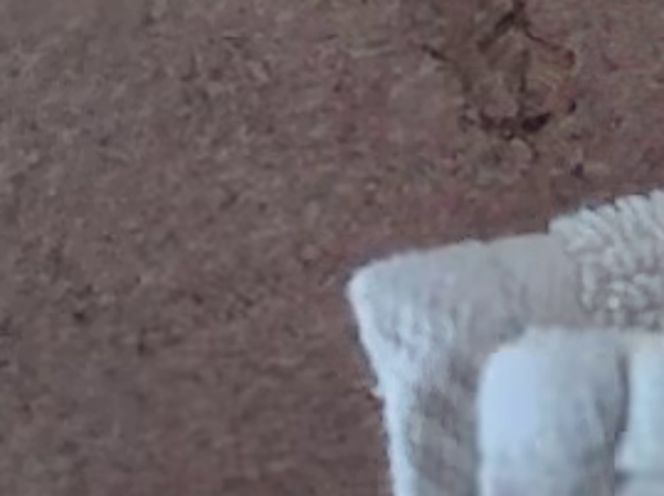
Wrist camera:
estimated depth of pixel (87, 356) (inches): 5.3
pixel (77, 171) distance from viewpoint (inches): 5.3
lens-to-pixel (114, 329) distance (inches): 5.3
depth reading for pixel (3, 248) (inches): 5.3
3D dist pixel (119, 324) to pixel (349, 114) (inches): 1.2
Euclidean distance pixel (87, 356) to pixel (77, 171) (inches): 0.7
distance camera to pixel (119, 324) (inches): 5.3
